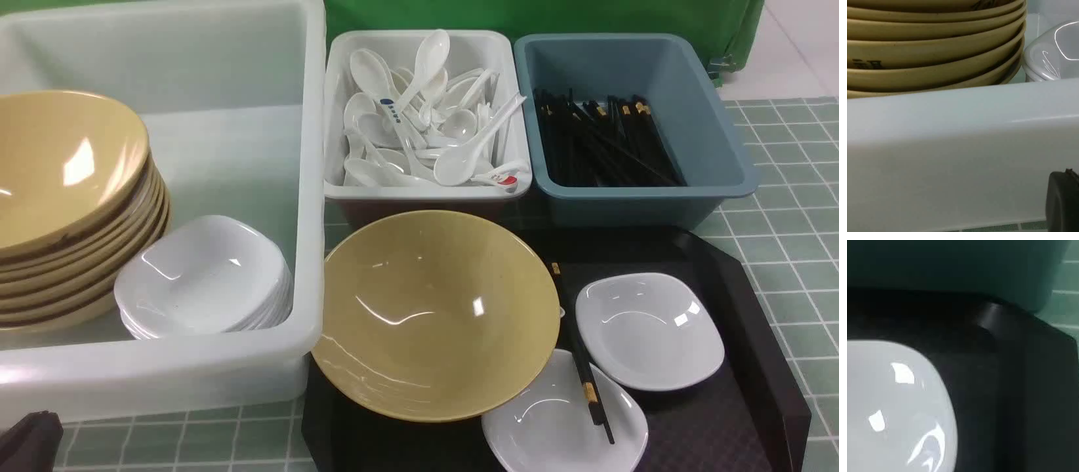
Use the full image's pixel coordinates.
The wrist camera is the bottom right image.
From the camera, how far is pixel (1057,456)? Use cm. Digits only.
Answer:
28.1
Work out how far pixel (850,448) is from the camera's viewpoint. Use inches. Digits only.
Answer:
12.3
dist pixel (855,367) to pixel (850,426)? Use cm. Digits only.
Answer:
2.7
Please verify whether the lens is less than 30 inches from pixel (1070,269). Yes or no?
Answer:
Yes.
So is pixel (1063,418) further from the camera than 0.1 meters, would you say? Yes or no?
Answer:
Yes.
